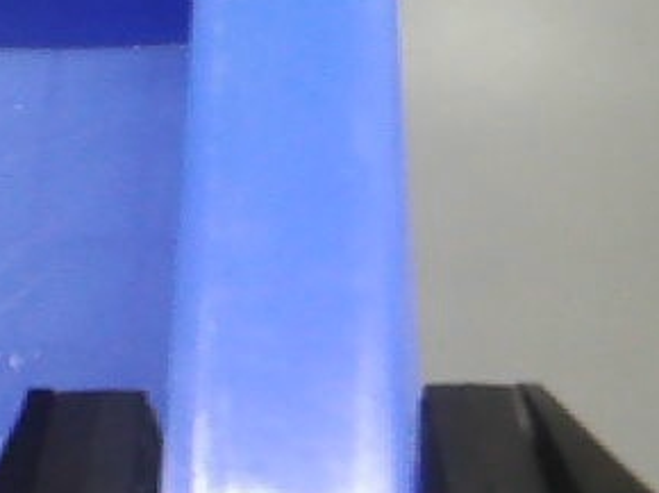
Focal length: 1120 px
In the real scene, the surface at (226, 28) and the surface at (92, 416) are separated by four centimetres, point to point.
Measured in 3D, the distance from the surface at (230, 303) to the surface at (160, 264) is twenty centimetres.
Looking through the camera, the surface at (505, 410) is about eleven centimetres away.
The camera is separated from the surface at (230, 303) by ten centimetres.
